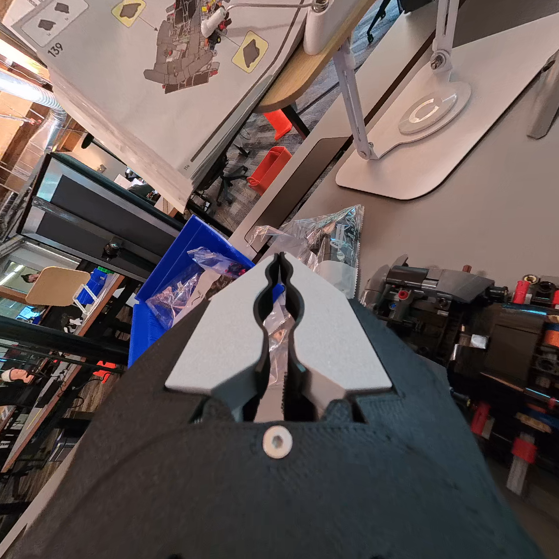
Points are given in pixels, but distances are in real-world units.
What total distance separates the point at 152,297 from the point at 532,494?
20.53 inches

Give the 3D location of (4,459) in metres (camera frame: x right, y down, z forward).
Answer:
(-3.935, 2.579, 3.359)

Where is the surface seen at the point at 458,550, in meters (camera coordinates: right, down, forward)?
(0.028, 0.042, 0.037)

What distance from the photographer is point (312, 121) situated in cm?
259.5

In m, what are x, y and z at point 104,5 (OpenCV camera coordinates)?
(-0.148, -0.232, 0.199)

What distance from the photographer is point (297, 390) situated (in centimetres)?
7.5

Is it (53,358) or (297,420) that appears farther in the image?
(53,358)

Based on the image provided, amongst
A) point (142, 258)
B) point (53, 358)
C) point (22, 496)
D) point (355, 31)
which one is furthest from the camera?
point (22, 496)

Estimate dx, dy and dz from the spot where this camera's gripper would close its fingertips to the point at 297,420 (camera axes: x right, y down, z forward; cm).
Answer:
(1.7, 14.3, 6.0)

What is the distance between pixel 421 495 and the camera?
42 mm

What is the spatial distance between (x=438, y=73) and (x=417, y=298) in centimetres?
33.4

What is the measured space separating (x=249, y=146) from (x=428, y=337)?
446.0 centimetres

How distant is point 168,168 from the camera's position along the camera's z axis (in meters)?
0.190

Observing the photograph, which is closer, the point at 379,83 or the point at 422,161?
the point at 422,161

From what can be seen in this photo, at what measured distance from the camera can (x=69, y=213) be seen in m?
0.494

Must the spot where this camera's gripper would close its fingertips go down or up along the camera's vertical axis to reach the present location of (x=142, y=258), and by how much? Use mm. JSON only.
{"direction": "up", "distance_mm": 38}

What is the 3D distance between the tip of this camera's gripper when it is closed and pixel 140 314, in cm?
39.0

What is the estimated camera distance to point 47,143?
4955mm

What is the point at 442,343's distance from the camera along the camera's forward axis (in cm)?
14.5

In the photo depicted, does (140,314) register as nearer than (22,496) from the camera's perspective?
Yes

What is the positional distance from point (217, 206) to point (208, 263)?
138.33 inches

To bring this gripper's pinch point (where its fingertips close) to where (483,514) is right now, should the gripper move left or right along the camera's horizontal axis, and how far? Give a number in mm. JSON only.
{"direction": "right", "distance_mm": 37}

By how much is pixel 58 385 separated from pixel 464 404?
8.368ft

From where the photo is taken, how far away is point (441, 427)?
0.181ft

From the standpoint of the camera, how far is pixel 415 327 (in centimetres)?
15.4

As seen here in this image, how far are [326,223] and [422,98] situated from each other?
205 millimetres

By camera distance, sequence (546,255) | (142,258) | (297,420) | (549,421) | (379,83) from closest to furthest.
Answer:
(549,421)
(546,255)
(297,420)
(379,83)
(142,258)
